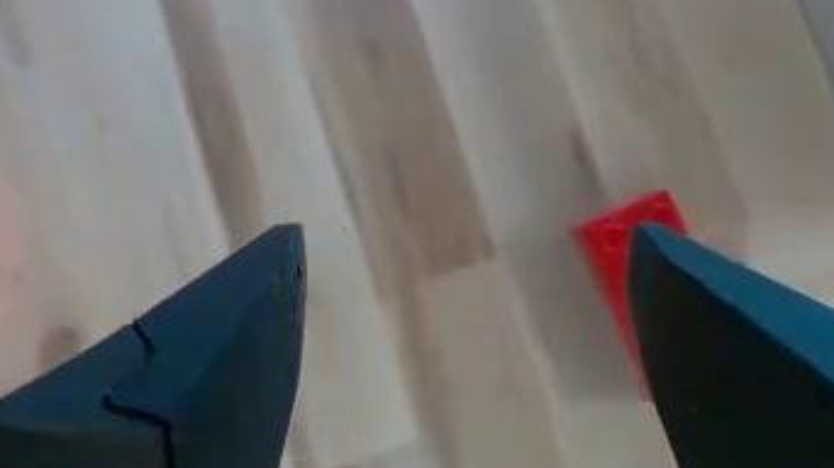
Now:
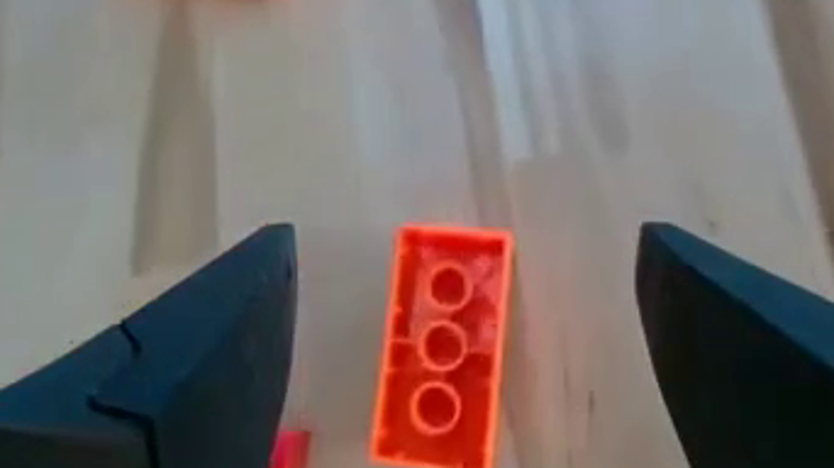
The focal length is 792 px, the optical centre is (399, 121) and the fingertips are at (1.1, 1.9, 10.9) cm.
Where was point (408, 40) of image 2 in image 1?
out of view
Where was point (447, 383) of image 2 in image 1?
out of view
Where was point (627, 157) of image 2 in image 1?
[33, 71]
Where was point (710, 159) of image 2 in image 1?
[102, 67]
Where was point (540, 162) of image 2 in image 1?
out of view
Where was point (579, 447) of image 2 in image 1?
[7, 317]
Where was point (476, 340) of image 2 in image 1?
out of view
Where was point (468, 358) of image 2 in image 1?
out of view
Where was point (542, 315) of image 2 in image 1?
out of view
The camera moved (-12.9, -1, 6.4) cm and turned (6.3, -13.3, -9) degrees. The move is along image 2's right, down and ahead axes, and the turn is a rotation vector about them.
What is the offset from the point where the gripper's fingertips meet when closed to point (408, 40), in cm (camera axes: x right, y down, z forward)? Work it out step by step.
In image 1: out of view, so can't triangulate
Depth by eye ≈ 26.2 cm
Right of the camera = (x - centre x) × depth / focal length = (408 - 399) × 26.2 / 792 = 0.3 cm
Down from the camera = (y - centre y) × depth / focal length = (40 - 121) × 26.2 / 792 = -2.7 cm
Offset = (right, down, depth) - fingertips = (0.3, -2.7, 26.2) - (1.1, 1.9, 10.9) = (-0.8, -4.6, 15.3) cm
Between the fingers? no
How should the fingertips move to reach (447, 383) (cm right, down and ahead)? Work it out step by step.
In image 1: out of view, so can't triangulate
Depth by eye ≈ 21.1 cm
Right of the camera = (x - centre x) × depth / focal length = (447 - 399) × 21.1 / 792 = 1.3 cm
Down from the camera = (y - centre y) × depth / focal length = (383 - 121) × 21.1 / 792 = 7.0 cm
Offset = (right, down, depth) - fingertips = (1.3, 7.0, 21.1) - (1.1, 1.9, 10.9) = (0.2, 5.1, 10.2) cm
Between the fingers? no
